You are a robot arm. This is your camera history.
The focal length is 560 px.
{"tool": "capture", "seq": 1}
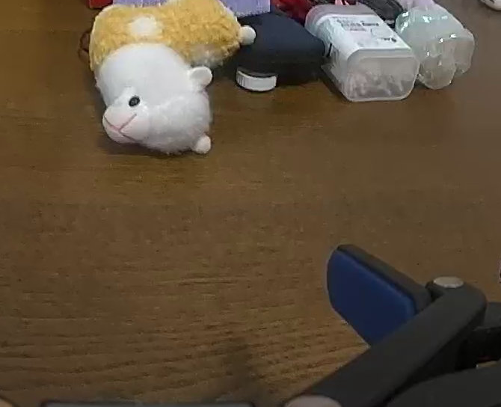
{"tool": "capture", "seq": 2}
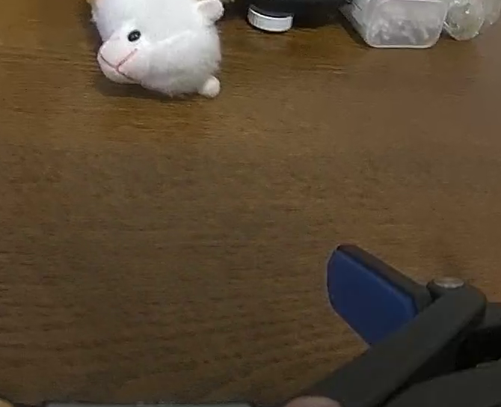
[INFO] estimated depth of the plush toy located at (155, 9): 26.1 cm
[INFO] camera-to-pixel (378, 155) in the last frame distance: 27.9 cm
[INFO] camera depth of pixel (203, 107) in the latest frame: 28.3 cm
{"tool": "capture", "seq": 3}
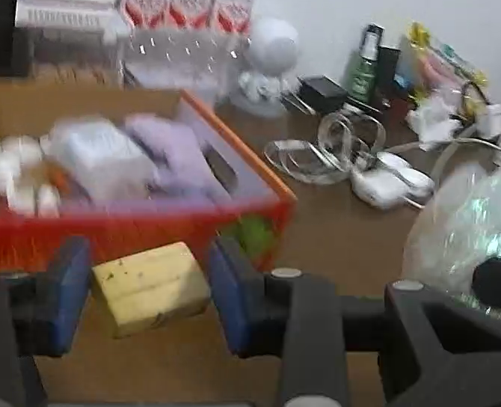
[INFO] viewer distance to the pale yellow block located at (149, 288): 13.8 cm
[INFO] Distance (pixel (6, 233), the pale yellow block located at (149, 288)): 21.9 cm
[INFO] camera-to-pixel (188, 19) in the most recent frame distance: 67.2 cm
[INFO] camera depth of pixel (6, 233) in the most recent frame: 32.0 cm
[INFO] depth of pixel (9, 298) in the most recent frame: 9.0 cm
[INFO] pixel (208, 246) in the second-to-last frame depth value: 22.1 cm
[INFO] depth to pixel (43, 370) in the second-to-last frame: 17.1 cm
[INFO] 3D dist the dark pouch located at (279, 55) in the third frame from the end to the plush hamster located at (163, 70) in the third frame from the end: 10.5 cm
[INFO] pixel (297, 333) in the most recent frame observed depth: 8.6 cm
